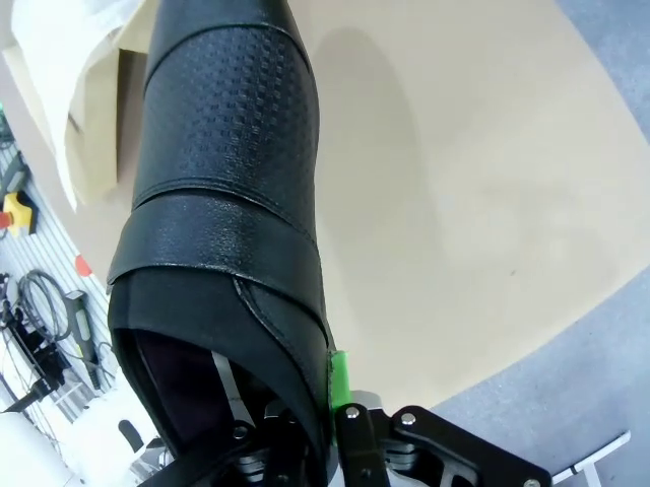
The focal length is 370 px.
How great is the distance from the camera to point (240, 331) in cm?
8.4

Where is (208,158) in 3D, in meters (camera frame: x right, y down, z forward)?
(-0.030, -0.027, 0.097)

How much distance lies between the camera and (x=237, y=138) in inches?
3.95

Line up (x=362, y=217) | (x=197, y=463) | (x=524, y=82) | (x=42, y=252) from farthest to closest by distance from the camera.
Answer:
(x=42, y=252) → (x=362, y=217) → (x=524, y=82) → (x=197, y=463)

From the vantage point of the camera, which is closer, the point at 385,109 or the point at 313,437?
the point at 313,437

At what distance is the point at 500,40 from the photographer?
226 millimetres

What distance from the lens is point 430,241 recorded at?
0.31 metres

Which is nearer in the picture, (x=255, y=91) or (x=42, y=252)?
(x=255, y=91)

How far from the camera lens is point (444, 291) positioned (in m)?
0.32

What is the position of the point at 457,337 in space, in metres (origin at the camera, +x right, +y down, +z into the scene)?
(0.130, 0.076, 0.323)

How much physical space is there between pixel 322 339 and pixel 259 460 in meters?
0.04

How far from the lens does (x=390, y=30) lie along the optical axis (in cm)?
25.9

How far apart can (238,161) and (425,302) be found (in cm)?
26.6

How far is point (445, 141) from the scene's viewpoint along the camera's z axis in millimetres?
274

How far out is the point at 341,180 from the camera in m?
0.32

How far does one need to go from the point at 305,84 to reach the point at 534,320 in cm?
28.1

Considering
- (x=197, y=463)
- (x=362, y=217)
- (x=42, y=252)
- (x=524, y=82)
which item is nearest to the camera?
(x=197, y=463)

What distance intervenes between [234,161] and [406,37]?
0.774ft

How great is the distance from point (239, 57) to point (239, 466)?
120 millimetres

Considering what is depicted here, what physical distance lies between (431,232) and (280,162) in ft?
0.73

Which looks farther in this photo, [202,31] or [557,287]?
[557,287]

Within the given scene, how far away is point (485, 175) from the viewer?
0.881 feet

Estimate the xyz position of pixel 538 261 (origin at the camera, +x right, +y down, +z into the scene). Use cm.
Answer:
(18.3, 0.5, 27.0)
